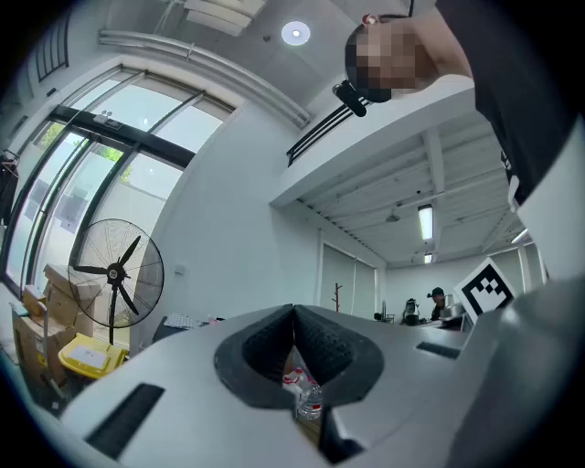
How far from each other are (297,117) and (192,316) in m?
4.894

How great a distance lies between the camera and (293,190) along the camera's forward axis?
6.177 ft

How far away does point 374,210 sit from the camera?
105.96 inches

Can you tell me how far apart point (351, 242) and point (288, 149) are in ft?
10.651

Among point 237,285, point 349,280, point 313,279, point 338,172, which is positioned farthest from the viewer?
point 349,280

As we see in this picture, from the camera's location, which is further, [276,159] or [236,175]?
[276,159]

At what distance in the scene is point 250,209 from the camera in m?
2.141

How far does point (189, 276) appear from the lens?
1.377 meters

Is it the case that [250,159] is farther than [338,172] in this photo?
Yes

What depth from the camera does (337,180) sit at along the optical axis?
217.5 centimetres

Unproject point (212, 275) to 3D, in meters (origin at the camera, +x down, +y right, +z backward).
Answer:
(0.529, -1.024, -1.563)

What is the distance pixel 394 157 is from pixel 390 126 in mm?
968

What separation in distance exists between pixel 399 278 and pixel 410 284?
58.6 cm

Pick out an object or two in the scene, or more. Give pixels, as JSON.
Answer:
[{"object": "standing fan", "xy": [118, 271]}]

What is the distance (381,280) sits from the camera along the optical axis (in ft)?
17.641

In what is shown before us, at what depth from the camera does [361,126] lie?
3.402 ft

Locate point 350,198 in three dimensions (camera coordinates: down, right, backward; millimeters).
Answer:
(-684, 1108, -2522)

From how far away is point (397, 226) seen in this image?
301.4 centimetres
